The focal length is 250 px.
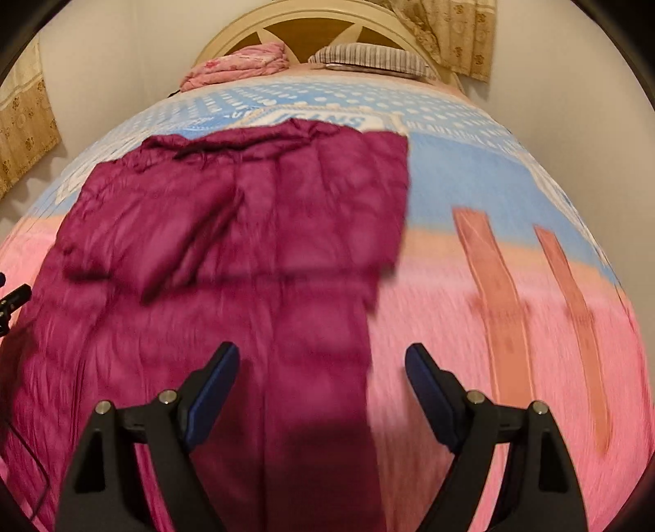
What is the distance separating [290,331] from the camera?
0.12 meters

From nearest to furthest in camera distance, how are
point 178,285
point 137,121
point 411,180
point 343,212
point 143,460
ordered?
point 143,460
point 178,285
point 343,212
point 411,180
point 137,121

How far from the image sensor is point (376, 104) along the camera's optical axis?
44.6 centimetres

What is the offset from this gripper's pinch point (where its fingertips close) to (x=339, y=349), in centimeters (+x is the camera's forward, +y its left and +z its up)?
(-1.0, -0.8, 0.3)

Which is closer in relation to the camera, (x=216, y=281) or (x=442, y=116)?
(x=216, y=281)

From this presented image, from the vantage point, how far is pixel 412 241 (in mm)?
190

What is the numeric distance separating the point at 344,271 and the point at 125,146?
61.9cm

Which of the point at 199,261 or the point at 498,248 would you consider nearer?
the point at 199,261

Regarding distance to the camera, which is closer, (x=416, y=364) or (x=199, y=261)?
(x=416, y=364)

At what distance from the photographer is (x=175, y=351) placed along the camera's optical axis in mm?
121

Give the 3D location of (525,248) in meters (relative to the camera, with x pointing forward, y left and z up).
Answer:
(0.187, -0.203, 0.031)

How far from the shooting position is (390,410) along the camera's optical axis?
11.4 centimetres

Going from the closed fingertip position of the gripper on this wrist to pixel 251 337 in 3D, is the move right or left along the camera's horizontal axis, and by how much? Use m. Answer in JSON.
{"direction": "left", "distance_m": 0.037}

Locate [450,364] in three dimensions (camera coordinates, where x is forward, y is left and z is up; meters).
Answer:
(0.128, -0.076, -0.049)

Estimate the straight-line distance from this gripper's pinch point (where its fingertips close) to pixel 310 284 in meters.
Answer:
0.04

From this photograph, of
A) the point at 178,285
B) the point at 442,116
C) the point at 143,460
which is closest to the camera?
the point at 143,460

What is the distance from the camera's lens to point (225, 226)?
0.574 feet

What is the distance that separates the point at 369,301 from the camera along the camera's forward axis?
14.0 centimetres

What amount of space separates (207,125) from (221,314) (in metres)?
0.44

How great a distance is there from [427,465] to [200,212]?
204mm

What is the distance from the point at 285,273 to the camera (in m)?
0.15

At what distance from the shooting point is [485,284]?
16.3 centimetres

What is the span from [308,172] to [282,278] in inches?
3.77

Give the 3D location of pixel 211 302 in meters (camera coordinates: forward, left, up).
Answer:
(0.139, 0.064, -0.013)

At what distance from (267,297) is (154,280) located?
75 mm

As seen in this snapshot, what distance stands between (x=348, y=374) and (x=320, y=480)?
2.11 inches

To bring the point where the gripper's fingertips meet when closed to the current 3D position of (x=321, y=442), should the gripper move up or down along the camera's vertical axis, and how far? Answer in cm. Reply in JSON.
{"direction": "down", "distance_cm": 3.5}
